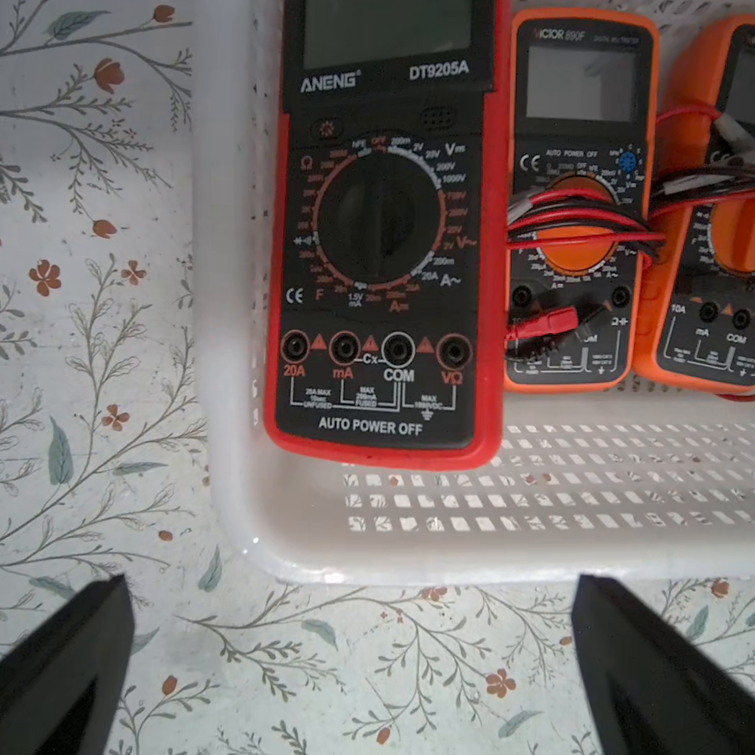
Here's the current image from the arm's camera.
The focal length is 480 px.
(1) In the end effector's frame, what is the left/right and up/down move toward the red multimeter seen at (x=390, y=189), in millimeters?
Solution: Right by 16 millimeters / up by 55 millimeters
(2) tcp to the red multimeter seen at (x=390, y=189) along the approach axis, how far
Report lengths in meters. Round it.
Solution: 0.11 meters
